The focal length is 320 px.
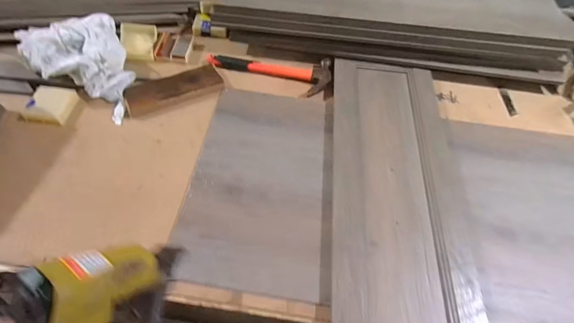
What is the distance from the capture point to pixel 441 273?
44.2cm

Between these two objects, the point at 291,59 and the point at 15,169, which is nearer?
the point at 15,169

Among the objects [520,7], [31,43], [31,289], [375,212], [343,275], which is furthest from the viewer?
[520,7]

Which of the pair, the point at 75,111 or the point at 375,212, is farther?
the point at 75,111

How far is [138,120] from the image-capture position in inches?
22.84

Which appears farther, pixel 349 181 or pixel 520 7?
pixel 520 7

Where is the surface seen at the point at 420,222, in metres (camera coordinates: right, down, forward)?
(0.201, 0.092, 0.488)

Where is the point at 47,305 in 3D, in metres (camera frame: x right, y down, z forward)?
(-0.166, 0.100, 0.217)

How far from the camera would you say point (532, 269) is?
1.526 ft

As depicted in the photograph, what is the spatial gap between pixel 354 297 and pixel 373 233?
0.332 feet

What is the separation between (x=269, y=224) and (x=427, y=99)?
1.286 feet

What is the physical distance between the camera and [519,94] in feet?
2.230

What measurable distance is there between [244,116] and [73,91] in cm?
33.5

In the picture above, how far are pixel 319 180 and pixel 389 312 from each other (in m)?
0.216

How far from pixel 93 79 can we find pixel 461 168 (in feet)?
2.204

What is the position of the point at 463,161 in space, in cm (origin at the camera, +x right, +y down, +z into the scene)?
(30.4, 0.0, 56.6)

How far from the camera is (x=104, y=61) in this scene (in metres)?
0.587

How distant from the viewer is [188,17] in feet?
2.426

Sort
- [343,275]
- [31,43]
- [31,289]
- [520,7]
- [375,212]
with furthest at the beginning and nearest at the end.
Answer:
[520,7] > [31,43] > [375,212] > [343,275] > [31,289]

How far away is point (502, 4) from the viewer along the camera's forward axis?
25.94 inches

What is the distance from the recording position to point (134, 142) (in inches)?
22.07

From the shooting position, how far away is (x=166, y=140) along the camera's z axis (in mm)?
573

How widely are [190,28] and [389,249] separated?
0.617 metres
